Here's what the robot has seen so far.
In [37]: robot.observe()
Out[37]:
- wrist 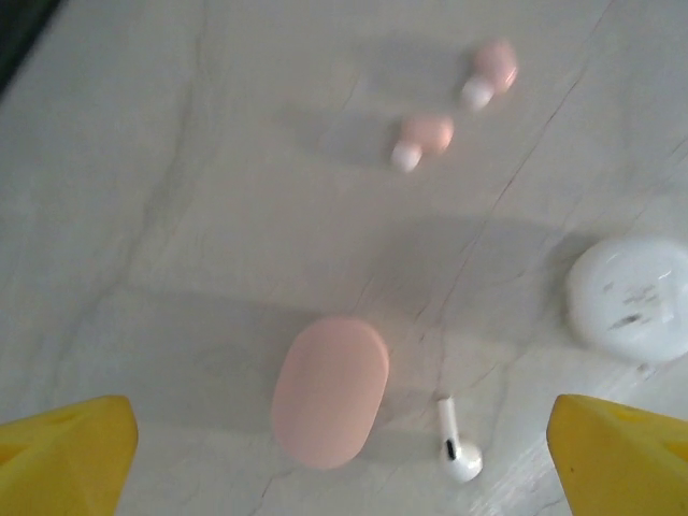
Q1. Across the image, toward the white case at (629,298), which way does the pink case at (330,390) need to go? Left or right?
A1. right

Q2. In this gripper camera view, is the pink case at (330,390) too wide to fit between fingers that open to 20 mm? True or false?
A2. True.

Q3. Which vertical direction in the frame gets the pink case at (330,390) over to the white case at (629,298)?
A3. up

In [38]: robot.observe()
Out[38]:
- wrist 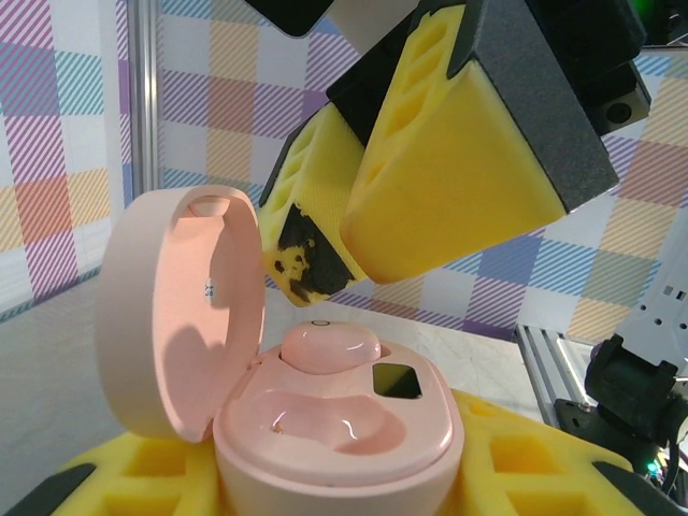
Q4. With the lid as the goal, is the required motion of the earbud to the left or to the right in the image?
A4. left

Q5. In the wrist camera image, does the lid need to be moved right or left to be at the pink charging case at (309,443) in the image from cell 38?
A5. right

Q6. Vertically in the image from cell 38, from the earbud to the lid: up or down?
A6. up

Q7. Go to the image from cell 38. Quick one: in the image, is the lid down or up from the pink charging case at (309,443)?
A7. up

